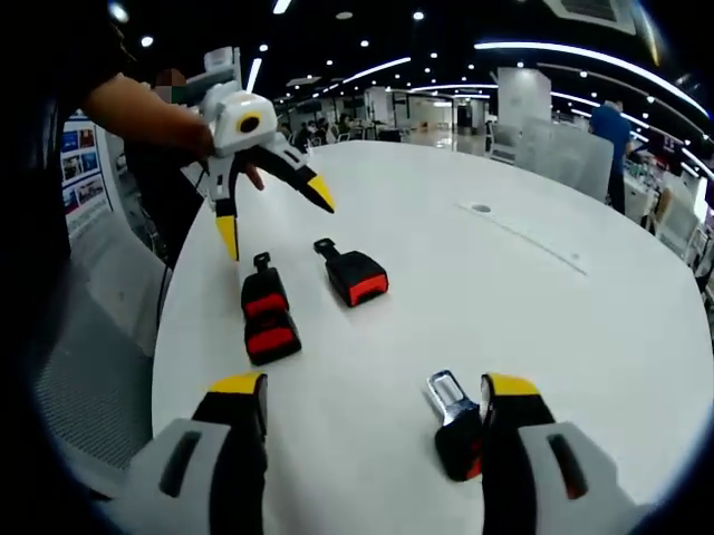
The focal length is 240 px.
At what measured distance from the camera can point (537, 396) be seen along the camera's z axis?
62 mm

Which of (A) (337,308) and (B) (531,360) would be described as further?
(A) (337,308)

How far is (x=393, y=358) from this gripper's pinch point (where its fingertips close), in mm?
72

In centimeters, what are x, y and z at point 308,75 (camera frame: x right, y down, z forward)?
(-147.5, -514.7, 437.0)

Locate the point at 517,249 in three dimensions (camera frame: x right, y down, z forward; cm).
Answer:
(23.4, -3.7, 30.9)

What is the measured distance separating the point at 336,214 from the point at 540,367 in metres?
0.416

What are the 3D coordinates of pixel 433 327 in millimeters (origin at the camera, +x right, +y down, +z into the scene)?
(65, 52, 216)

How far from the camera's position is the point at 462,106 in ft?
14.988

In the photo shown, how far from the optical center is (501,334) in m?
0.196

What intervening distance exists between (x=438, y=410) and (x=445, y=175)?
655 millimetres

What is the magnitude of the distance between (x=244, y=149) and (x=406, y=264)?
255mm

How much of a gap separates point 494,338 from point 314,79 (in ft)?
23.196

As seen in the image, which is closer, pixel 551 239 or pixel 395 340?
pixel 395 340

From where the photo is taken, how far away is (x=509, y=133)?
207.7 cm

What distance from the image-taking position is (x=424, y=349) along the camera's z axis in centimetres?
19.7

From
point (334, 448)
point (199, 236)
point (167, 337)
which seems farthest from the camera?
point (199, 236)

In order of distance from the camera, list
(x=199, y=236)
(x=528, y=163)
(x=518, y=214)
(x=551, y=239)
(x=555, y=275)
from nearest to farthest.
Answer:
(x=555, y=275) → (x=551, y=239) → (x=518, y=214) → (x=199, y=236) → (x=528, y=163)

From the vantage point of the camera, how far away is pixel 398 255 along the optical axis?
1.038 ft

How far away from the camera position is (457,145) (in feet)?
15.335

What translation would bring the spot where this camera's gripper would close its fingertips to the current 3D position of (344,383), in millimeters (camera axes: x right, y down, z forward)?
(-21, 29, 52)

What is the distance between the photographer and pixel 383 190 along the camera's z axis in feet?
1.798

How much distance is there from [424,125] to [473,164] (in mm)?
5688

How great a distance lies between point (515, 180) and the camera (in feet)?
2.050

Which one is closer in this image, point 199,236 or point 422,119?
point 199,236

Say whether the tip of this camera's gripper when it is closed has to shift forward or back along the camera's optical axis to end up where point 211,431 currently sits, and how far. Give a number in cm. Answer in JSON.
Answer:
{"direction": "back", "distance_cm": 7.9}

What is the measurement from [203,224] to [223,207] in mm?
431

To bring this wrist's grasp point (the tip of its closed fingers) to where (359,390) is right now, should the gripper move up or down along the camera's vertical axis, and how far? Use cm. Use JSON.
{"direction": "down", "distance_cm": 3.2}
